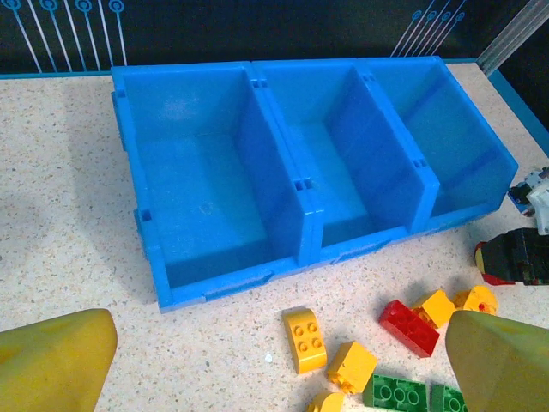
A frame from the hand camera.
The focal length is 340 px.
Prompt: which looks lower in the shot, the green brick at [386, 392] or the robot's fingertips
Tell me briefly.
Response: The green brick at [386, 392] is lower in the shot.

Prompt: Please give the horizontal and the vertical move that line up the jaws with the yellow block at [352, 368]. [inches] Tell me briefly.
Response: Shift it 2.9 inches right and 9.0 inches down.

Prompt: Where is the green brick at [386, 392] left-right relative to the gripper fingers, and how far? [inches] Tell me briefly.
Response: Close to 4.5 inches right.

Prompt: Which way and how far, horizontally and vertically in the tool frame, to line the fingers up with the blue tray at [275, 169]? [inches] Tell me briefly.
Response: Shift 0.2 inches left and 2.1 inches down.

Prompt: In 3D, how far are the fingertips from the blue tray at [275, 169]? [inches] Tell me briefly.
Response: It's 10.6 inches.

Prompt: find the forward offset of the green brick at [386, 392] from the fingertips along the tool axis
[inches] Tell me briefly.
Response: 6.1 inches or so.

